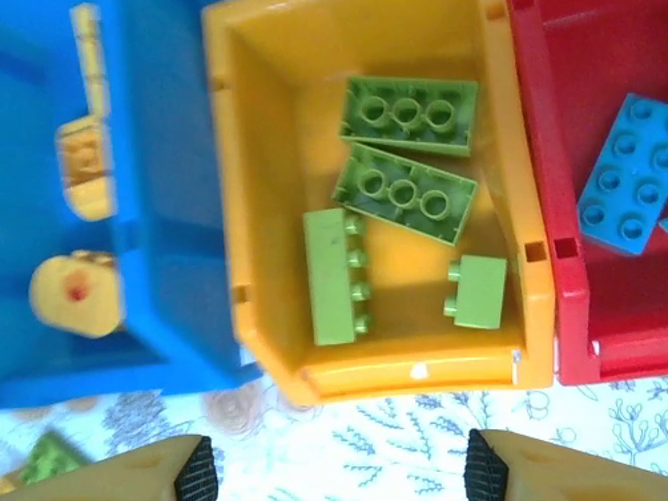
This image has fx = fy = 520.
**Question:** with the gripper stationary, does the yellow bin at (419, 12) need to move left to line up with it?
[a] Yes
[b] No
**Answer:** [a]

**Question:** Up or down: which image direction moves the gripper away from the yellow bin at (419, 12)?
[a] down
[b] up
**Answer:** [a]

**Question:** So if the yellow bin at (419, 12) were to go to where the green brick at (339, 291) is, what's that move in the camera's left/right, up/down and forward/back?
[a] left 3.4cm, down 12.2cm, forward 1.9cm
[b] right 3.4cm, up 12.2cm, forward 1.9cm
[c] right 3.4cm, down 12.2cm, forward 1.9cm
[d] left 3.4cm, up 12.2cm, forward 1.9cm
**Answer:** [a]

